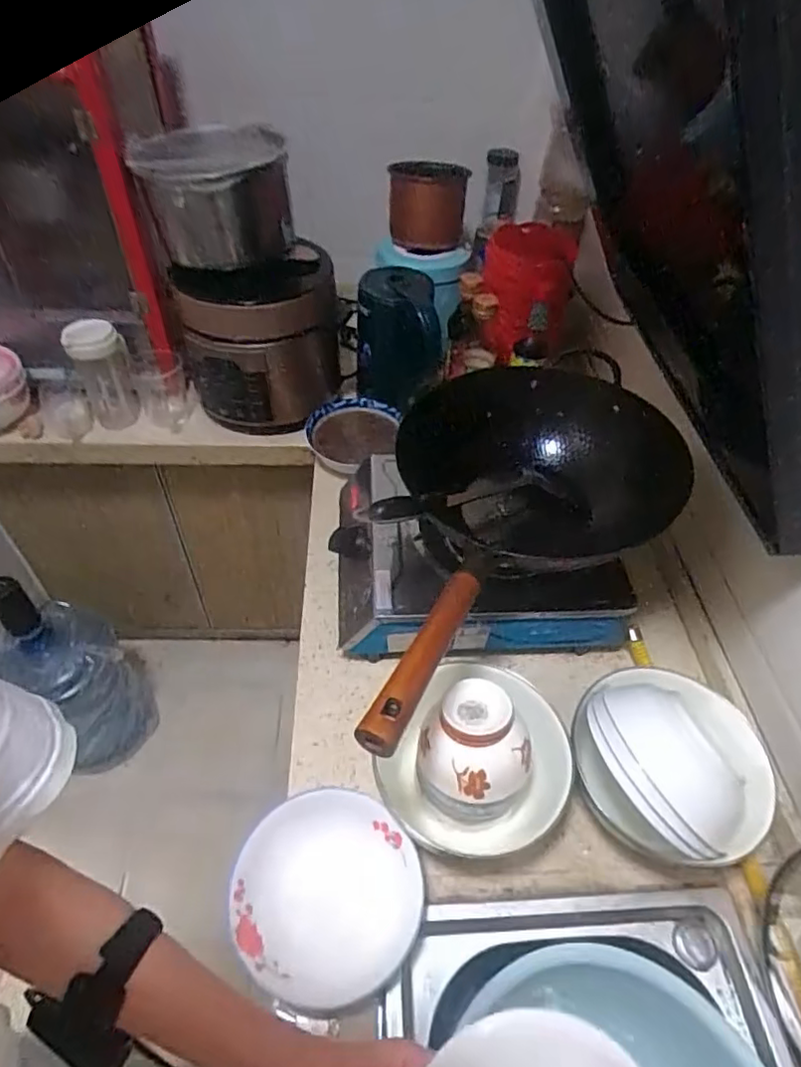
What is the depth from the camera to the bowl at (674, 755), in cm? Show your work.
Edges: (575, 766), (772, 766)
True size parallel to the image plane ≈ 21.3 cm
Size in the image = 772 - 575 = 197 px
Focal length ≈ 600 px
Distance from the camera = focal length · true size / size in the image = 600 · 21.3 / 197 = 64.9 cm
